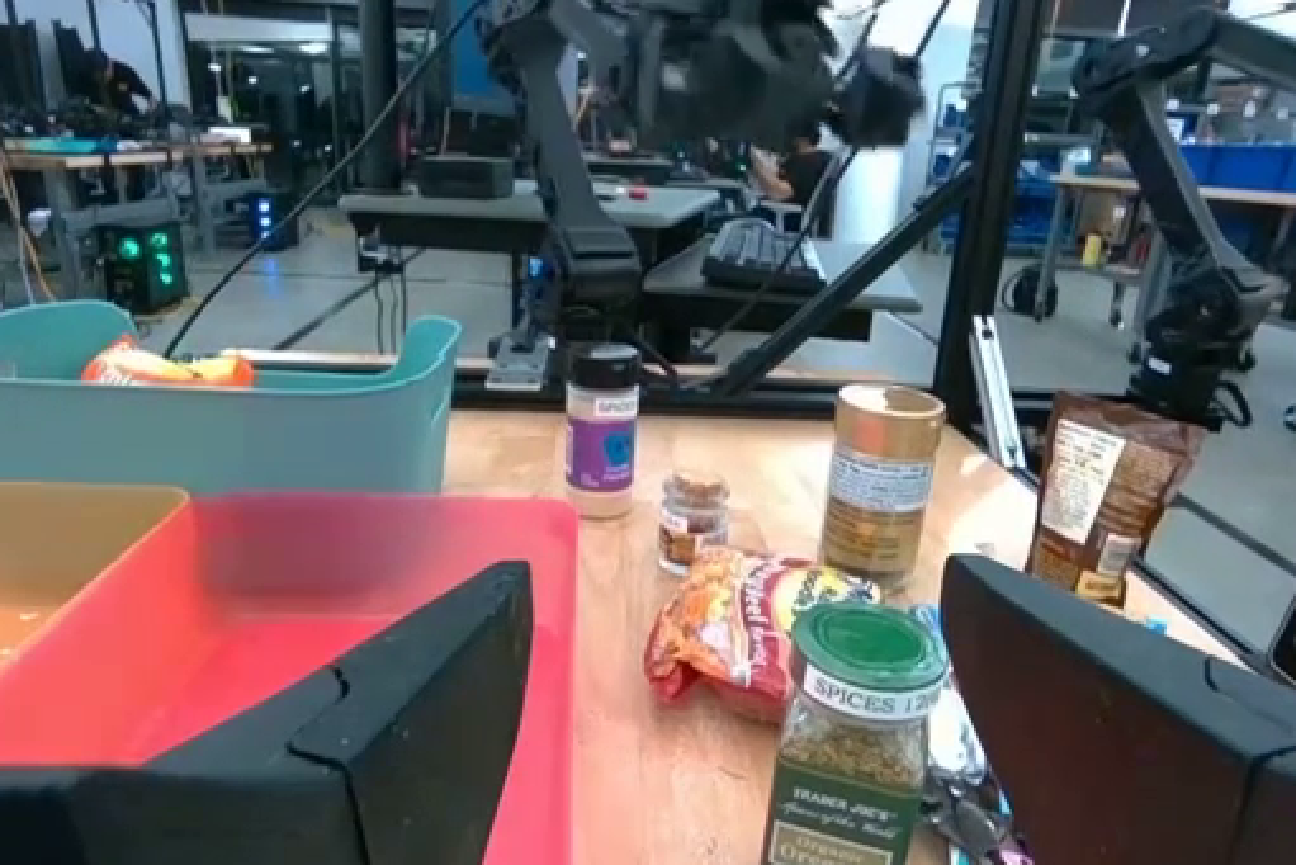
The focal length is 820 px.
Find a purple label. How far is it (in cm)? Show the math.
Position in the image: (594, 440)
Endpoints: (599, 422), (599, 490)
Span in pixels = 490 - 422 = 68 px
True span ≈ 4.6 cm
Depth = focal length × true span / span in pixels = 820 × 4.6 / 68 = 55.5 cm
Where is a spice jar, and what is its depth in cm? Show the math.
Position in the image: (866, 658)
Endpoints: (783, 740), (924, 759)
Span in pixels = √((924 - 783)² + (759 - 740)²) = 142 px
True span ≈ 3.8 cm
Depth = focal length × true span / span in pixels = 820 × 3.8 / 142 = 21.9 cm
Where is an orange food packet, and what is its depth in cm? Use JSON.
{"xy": [123, 356], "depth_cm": 49.5}
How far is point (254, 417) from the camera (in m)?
0.38
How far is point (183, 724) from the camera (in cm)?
34.3
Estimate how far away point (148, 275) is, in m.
4.16
